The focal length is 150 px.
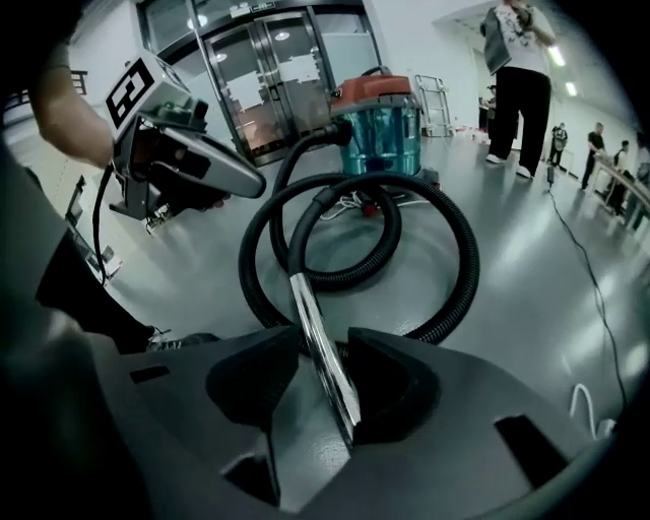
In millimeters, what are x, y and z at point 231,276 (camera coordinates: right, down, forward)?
(-290, 74, 455)

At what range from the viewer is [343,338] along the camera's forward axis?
261 millimetres

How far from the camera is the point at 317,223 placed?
55.8cm

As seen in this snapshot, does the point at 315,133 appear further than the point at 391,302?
Yes

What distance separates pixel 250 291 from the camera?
31.0 centimetres

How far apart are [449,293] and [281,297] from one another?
1.255 feet

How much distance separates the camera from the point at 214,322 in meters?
0.339

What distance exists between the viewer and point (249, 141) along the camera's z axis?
6.742ft

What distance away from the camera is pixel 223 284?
1.424 feet

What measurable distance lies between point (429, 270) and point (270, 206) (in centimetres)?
42.4

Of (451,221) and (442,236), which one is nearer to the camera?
(451,221)

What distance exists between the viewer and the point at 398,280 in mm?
320

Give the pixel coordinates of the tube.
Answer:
[310,315]

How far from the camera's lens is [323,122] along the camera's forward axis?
6.797ft

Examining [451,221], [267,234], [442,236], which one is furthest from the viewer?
[267,234]

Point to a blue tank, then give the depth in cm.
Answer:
[378,127], 37.7 cm

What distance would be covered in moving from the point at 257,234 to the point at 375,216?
0.387 metres

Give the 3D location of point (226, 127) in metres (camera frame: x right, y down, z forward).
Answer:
(-1.489, -2.010, 1.805)

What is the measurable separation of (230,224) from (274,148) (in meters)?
2.193
